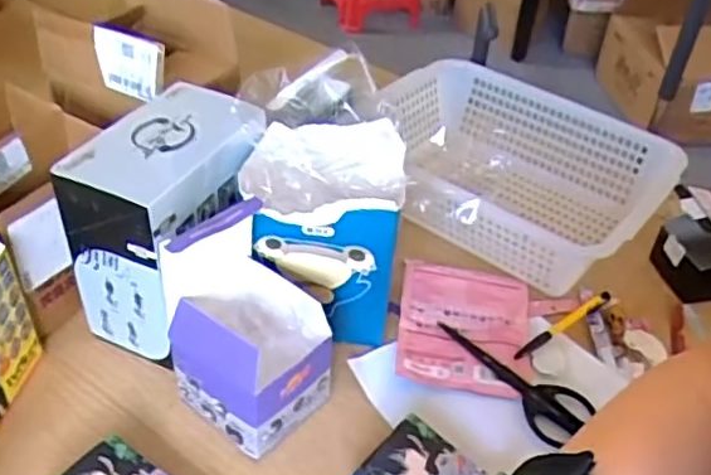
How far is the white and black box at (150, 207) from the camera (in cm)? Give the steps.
Edges: (202, 87), (95, 336)
Actual span: about 25.3 cm
Apparent span = sqrt((202 - 95)^2 + (336 - 87)^2) = 271 px
Focal length: about 730 px
Depth = focal length * actual span / apparent span = 730 * 25.3 / 271 = 68.2 cm
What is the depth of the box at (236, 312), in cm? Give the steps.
Edges: (178, 235), (292, 430)
Actual span: about 18.8 cm
Apparent span = sqrt((292 - 178)^2 + (430 - 235)^2) = 226 px
Depth = focal length * actual span / apparent span = 730 * 18.8 / 226 = 60.7 cm
